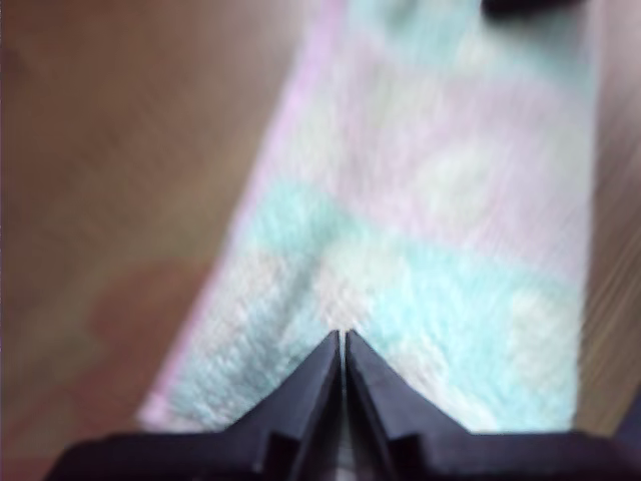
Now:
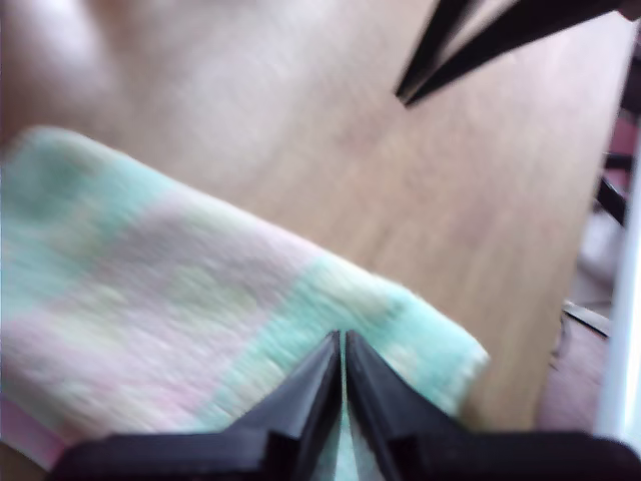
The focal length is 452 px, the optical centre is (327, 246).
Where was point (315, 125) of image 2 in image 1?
out of view
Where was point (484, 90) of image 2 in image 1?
out of view
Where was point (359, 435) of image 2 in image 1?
on the gripper
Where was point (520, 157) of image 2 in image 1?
out of view
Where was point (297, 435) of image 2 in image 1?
on the gripper
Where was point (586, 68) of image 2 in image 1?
out of view
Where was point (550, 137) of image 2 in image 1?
out of view
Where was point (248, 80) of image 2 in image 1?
out of view
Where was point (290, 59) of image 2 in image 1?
out of view
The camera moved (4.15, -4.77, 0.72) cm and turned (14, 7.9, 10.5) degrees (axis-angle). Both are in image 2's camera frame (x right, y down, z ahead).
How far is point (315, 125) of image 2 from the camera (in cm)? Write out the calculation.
Match in image 1: out of view, so can't triangulate
Estimated depth ≈ 28.7 cm
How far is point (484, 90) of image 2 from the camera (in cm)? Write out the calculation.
Match in image 1: out of view, so can't triangulate
Estimated depth ≈ 32.8 cm
